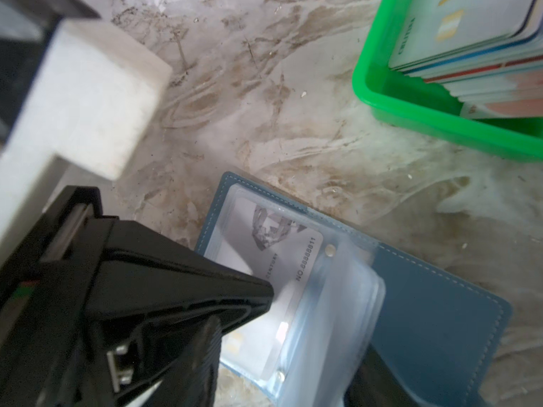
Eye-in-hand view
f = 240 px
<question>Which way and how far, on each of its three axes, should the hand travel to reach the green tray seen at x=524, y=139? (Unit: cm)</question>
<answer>8.4 right, then 6.6 up, then 2.0 forward</answer>
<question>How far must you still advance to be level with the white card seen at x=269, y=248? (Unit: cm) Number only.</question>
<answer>5.5</answer>
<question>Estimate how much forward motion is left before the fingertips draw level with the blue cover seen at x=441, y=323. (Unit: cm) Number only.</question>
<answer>1.6</answer>
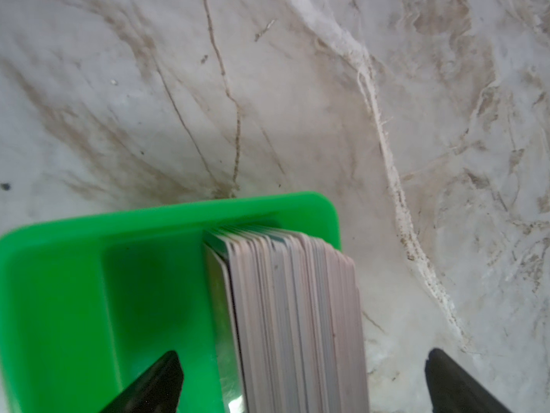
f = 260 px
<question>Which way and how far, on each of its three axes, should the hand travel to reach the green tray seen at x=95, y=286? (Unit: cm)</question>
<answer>8.2 left, then 2.0 up, then 1.6 forward</answer>
